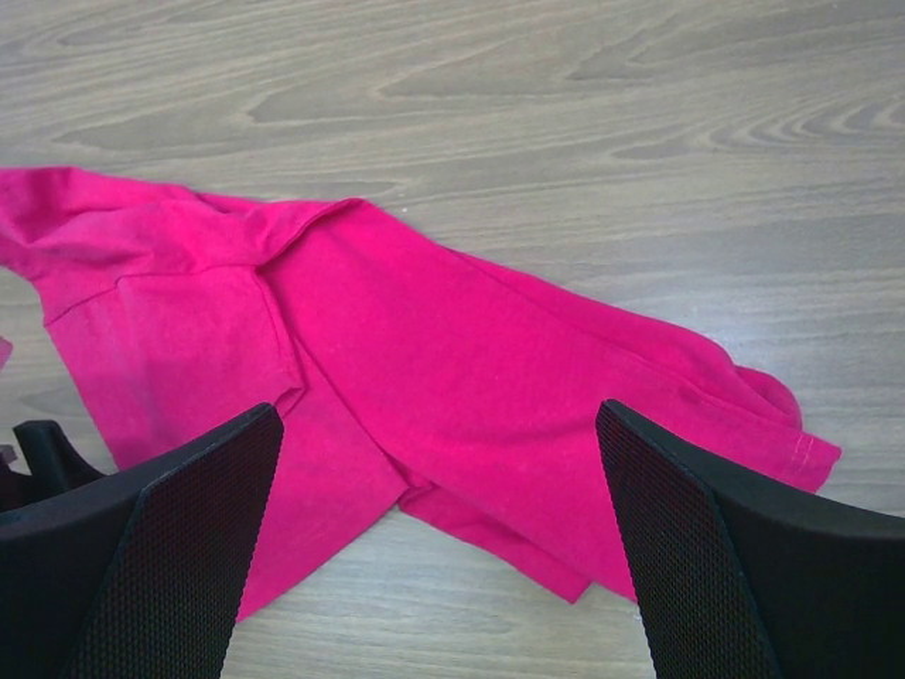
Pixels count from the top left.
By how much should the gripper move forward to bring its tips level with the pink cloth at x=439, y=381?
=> That'd be 12.4 centimetres.
